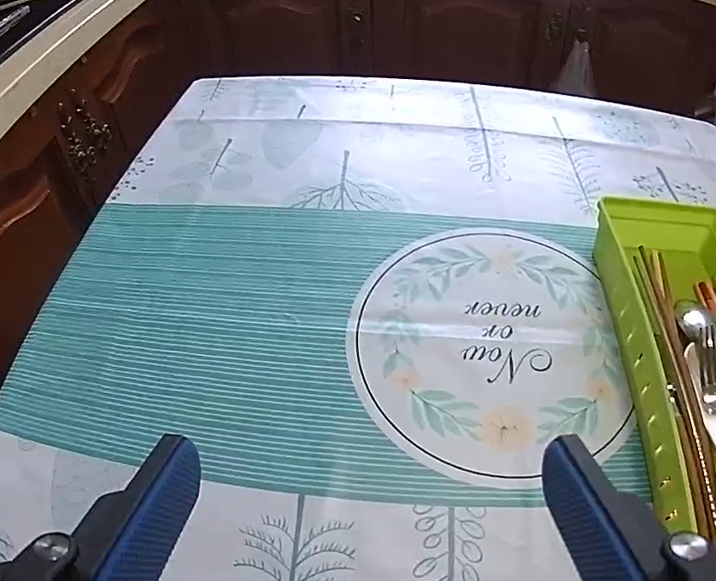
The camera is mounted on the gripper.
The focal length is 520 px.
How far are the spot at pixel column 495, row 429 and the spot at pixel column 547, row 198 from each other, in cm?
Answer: approximately 22.5 cm
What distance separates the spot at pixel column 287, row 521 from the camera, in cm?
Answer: approximately 25.9 cm
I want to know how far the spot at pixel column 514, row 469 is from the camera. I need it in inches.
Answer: approximately 10.8 in
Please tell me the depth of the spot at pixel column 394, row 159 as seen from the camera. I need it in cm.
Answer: approximately 46.3 cm
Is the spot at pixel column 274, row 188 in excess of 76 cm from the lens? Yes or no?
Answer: no
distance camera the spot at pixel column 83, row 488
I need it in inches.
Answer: approximately 10.5 in
